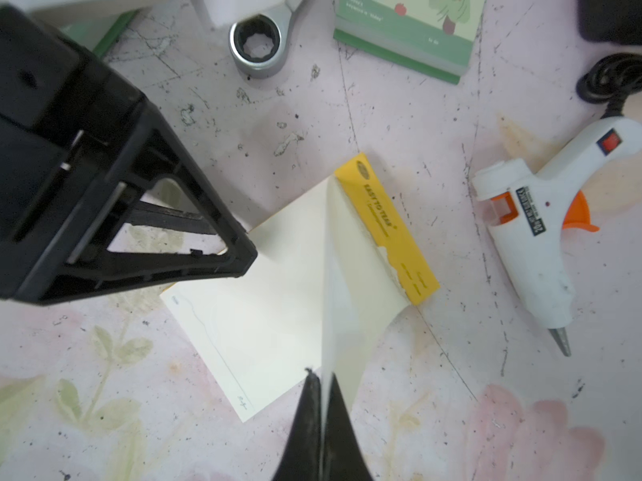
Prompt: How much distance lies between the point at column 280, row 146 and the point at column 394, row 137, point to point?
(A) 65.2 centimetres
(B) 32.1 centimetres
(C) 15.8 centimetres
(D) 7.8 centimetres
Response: D

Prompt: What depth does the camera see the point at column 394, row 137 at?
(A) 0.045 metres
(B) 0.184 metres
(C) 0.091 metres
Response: B

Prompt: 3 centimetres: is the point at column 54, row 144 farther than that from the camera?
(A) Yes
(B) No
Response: A

